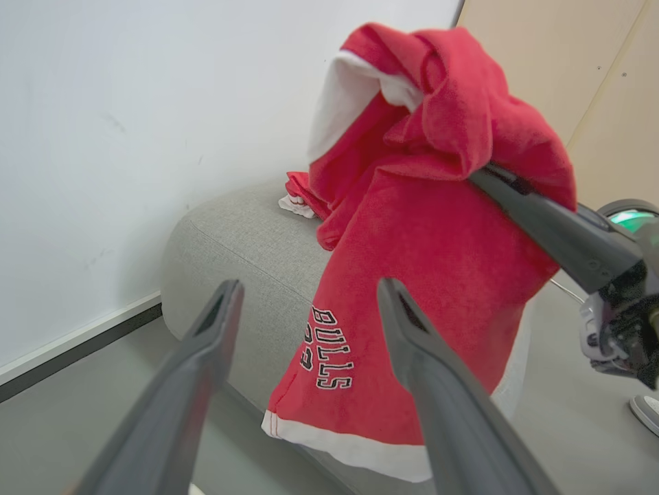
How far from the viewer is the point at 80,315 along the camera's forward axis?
573 mm

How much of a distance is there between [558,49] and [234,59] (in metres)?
1.247

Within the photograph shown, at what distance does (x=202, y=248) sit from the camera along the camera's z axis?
492 mm

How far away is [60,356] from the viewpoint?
561 millimetres

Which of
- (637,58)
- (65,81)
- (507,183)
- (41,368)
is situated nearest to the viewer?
(507,183)

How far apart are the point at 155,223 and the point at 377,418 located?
1.888 feet

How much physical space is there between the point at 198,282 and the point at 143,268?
0.798ft

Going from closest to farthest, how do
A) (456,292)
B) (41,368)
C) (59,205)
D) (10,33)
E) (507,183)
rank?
(507,183), (456,292), (10,33), (59,205), (41,368)

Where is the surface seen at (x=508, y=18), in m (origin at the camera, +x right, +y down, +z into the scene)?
(0.672, -0.860, 1.314)

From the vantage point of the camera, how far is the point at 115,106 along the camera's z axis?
0.481 m

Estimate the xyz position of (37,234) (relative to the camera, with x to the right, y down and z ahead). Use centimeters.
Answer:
(-43.5, -2.0, 45.6)

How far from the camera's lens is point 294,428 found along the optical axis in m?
0.253

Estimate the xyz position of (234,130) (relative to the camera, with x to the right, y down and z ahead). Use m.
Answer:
(-0.201, -0.247, 0.703)

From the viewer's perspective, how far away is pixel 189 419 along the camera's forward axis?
0.217 ft

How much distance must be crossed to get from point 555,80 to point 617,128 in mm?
278

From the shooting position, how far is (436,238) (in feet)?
0.599

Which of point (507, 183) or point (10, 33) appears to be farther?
point (10, 33)

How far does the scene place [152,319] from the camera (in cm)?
72.2

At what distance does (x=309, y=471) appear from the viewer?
0.545 metres

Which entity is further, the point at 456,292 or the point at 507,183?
the point at 456,292

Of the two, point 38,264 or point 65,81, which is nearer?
point 65,81

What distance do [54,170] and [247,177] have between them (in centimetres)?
41.0

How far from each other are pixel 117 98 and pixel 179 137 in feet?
0.422
